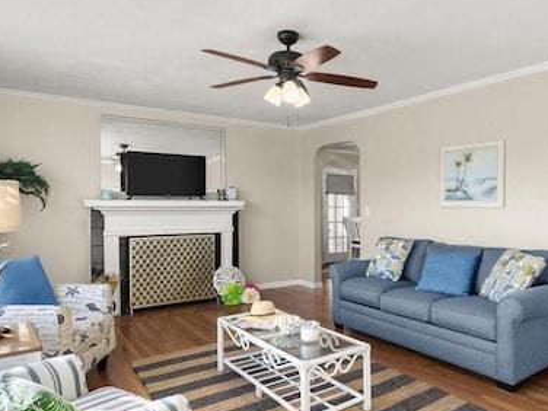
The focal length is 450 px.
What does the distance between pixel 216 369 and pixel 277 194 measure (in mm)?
3574

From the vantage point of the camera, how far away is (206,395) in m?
3.03

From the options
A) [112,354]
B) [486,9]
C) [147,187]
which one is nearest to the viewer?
[486,9]

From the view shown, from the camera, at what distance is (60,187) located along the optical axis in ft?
17.8

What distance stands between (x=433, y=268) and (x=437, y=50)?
1816 millimetres

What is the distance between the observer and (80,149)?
5514 mm

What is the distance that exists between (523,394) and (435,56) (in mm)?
2589

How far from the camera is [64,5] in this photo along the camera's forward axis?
2.92m

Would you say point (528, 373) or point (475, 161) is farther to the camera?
point (475, 161)

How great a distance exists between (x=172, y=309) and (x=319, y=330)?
10.2 ft

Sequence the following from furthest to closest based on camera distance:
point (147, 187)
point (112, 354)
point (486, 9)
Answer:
point (147, 187), point (112, 354), point (486, 9)

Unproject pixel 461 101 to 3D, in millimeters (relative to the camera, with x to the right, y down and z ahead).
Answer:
(1896, -1055, 4269)

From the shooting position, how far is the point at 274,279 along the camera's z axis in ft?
22.0

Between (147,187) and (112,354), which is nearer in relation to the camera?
(112,354)

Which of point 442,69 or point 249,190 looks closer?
point 442,69

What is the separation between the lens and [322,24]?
2919 millimetres

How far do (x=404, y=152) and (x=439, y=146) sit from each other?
535 millimetres

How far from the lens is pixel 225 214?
240 inches

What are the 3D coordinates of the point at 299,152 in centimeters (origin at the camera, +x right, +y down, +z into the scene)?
(43, -82, 691)

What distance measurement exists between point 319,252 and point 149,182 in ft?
8.48

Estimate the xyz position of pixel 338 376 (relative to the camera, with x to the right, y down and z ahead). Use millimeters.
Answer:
(489, 1264, 3244)

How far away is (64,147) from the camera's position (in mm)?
5433

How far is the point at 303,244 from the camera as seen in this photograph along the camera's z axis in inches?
269
